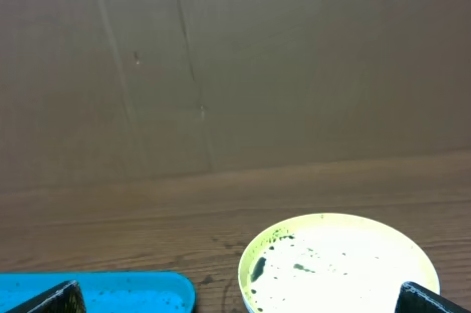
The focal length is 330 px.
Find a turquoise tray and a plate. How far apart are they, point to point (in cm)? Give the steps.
Turquoise tray: at (139, 302), depth ≈ 35.3 cm
Plate: at (326, 265), depth ≈ 34.3 cm
Difference in the image plane ≈ 20.6 cm
Depth difference = 35.3 - 34.3 = 1.0 cm
Total distance = √(difference in the image plane² + depth difference²) = √(20.6² + 1.0²) = 20.6 cm
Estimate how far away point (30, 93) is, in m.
0.643
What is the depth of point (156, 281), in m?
0.369
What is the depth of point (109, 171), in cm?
69.1
